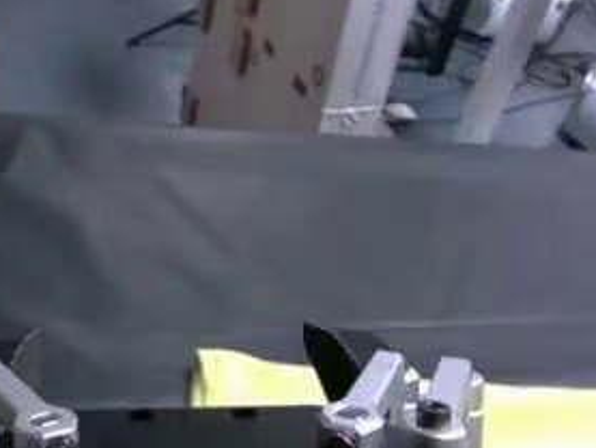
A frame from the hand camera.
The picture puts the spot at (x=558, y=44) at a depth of 305.8 cm.
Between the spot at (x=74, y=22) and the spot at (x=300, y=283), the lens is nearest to the spot at (x=300, y=283).
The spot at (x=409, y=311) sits 34.8 cm from the camera.
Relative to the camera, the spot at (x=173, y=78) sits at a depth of 216.7 cm.
